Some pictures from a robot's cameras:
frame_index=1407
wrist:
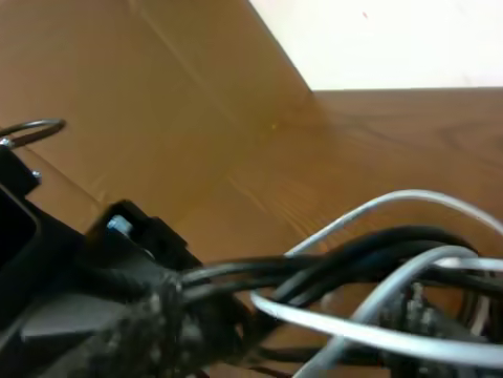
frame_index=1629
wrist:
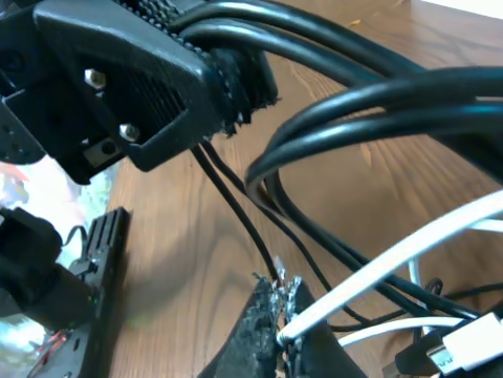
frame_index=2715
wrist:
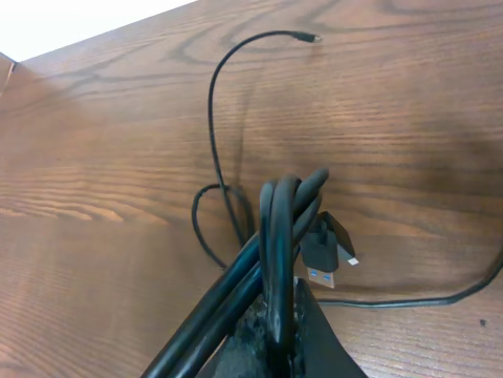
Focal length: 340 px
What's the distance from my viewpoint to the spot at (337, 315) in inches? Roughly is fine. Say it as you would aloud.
Ten inches.
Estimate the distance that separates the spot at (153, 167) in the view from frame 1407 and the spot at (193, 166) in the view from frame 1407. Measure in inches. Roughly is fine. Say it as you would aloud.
Four inches.
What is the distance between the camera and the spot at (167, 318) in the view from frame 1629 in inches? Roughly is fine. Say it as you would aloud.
Sixteen inches.
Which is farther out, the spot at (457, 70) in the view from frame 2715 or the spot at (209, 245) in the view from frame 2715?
The spot at (209, 245) in the view from frame 2715.
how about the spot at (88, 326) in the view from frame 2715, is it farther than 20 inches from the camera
No.
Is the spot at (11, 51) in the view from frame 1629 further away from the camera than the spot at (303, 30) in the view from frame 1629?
Yes.
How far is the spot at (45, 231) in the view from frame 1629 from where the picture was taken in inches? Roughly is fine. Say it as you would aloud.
Sixteen inches.
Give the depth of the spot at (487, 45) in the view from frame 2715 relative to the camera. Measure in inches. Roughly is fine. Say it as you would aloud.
Eleven inches.
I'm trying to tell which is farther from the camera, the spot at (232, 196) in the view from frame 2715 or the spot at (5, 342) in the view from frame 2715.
The spot at (5, 342) in the view from frame 2715.
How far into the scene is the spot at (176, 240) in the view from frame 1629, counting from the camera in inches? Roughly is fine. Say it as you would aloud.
Twenty inches.
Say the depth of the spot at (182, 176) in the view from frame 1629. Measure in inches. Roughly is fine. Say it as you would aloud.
Twenty-five inches.
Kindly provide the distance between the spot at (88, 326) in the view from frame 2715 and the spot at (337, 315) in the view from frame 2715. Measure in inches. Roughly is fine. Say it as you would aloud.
Eleven inches.
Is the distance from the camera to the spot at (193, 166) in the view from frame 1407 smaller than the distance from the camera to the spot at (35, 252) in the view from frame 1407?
No.
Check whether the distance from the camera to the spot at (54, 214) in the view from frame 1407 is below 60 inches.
Yes.
